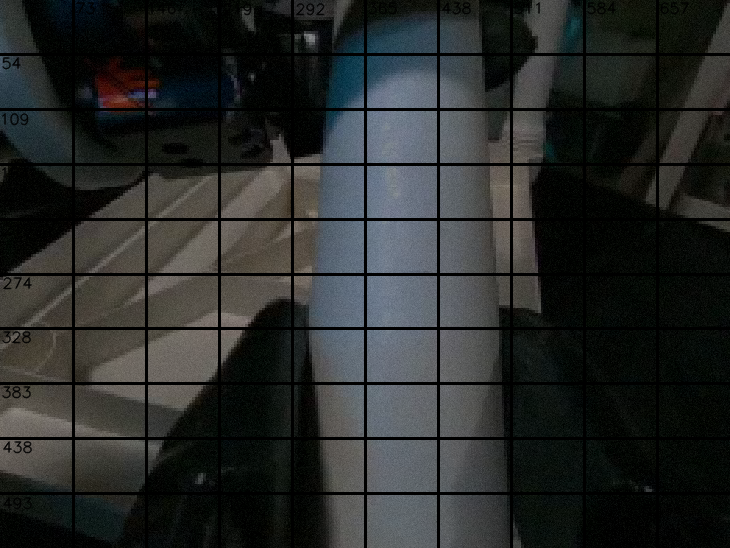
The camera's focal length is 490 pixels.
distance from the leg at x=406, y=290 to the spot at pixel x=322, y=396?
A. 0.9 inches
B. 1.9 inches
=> A
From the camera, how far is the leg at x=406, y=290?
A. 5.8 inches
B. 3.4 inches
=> B
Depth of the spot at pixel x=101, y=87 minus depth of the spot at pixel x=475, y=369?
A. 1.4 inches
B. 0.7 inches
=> A
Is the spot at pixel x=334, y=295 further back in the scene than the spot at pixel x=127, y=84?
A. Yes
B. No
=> B
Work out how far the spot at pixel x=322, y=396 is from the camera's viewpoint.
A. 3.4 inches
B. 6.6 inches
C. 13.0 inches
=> A
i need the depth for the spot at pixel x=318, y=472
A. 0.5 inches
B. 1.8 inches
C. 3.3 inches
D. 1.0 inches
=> C
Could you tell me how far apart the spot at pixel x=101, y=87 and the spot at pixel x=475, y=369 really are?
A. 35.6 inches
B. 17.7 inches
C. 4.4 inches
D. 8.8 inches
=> C
